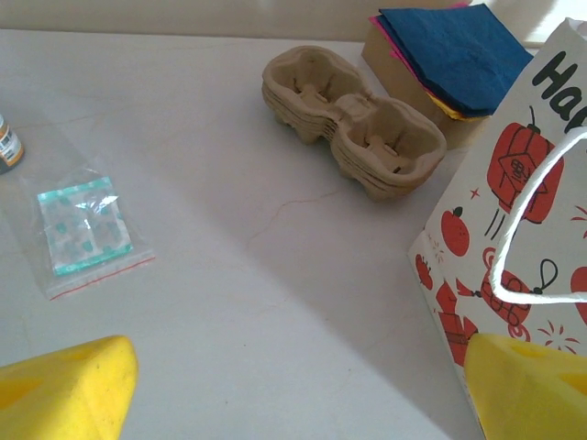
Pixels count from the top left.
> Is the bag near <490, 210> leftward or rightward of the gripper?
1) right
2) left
1
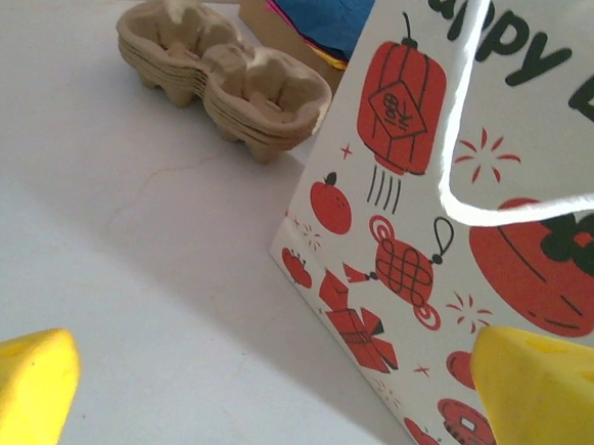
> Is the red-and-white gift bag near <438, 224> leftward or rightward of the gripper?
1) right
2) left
1
